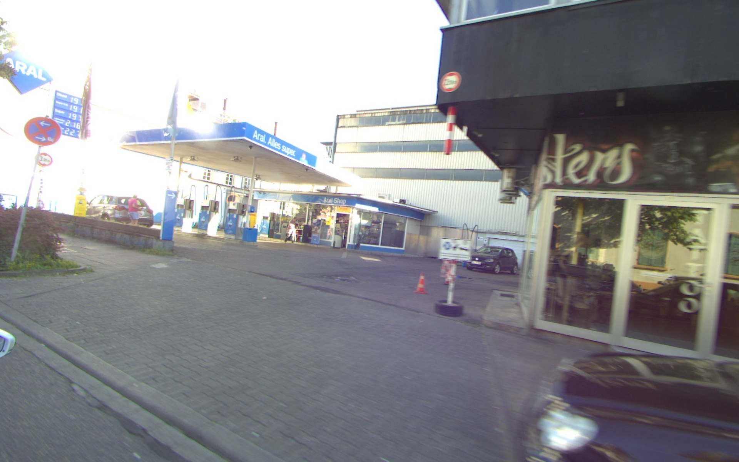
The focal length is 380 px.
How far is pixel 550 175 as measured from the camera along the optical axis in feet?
20.3

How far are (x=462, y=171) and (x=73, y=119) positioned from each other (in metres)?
22.8

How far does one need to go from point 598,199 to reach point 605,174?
0.38 metres

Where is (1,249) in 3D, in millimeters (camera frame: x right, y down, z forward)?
(-7143, 145, 7342)

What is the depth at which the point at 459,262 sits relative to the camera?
7169mm

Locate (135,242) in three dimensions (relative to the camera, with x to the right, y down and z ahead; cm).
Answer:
(-764, 4, 1229)

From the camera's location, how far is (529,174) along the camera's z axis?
1036 cm

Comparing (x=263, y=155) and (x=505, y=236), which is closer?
(x=263, y=155)

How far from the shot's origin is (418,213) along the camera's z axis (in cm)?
2830

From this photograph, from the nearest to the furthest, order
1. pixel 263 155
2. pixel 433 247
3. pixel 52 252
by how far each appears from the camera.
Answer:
pixel 52 252, pixel 263 155, pixel 433 247

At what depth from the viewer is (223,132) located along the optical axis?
14.8 metres

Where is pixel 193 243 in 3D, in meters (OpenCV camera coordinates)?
(-7.60, 0.07, 16.27)

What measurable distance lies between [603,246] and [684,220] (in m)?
1.96

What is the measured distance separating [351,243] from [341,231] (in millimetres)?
3537

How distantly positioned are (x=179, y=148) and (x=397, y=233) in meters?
18.6

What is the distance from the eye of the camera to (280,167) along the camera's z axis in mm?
19440

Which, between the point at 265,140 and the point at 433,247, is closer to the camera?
the point at 265,140

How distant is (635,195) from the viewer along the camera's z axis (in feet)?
18.4

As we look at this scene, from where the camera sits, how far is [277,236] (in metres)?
26.6

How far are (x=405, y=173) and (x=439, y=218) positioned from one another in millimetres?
4676

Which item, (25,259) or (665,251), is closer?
(25,259)

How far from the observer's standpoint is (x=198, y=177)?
131 ft

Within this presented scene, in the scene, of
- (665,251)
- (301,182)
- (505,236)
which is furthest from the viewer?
(505,236)
